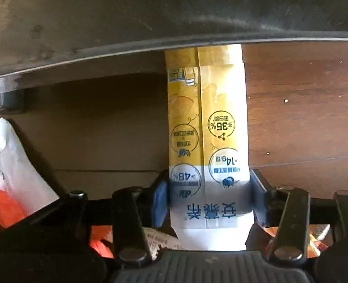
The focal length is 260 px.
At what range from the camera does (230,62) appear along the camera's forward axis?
0.126 m

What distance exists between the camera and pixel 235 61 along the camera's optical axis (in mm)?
127

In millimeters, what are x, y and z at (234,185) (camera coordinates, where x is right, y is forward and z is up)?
(28, 122, -21)

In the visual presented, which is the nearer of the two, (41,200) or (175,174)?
(175,174)

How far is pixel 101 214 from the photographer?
0.310ft

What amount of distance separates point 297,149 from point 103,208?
0.460 feet

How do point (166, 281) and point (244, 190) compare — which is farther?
point (244, 190)

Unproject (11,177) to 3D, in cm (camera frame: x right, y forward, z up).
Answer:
(-14.3, 19.9, -3.5)

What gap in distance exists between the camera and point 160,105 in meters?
0.189

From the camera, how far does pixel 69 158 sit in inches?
8.00

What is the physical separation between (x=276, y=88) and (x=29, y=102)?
20.1 centimetres

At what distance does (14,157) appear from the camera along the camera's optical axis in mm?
203

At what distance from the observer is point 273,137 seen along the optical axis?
177mm

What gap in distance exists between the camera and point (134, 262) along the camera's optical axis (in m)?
0.061

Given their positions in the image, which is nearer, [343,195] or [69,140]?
[343,195]

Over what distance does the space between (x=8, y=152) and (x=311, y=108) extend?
0.250 meters

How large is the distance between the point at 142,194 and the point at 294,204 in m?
0.058
